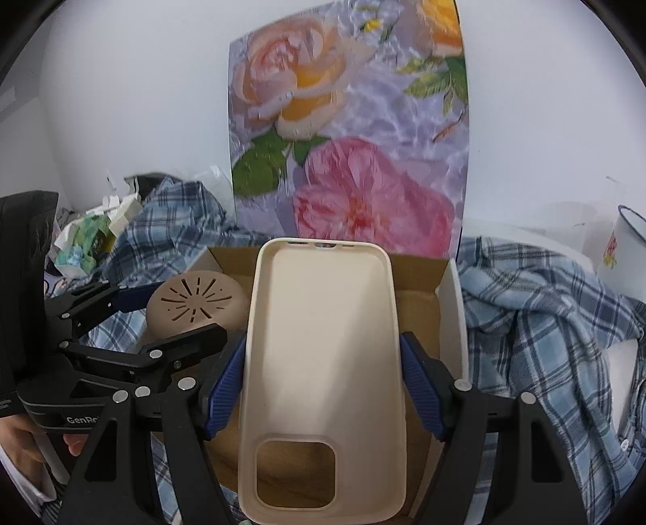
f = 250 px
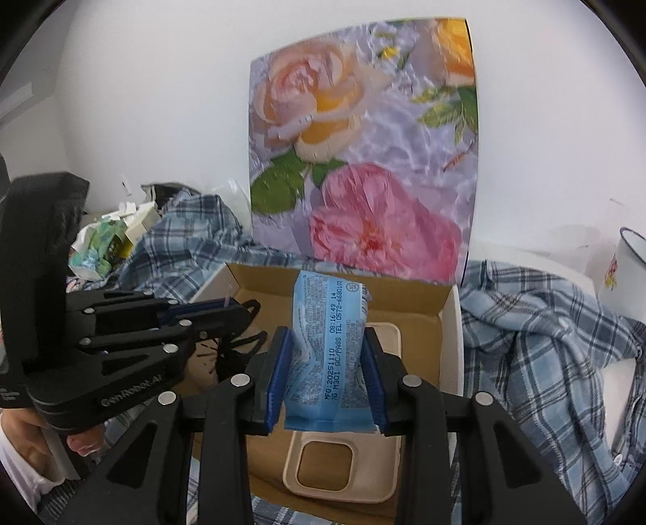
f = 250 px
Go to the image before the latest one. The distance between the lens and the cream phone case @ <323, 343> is 0.110 metres.
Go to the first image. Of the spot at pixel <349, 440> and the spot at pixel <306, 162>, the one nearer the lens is the spot at pixel <349, 440>.
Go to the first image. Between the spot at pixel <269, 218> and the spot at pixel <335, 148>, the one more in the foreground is the spot at pixel <335, 148>.
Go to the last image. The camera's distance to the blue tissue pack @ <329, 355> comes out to 0.100 metres.
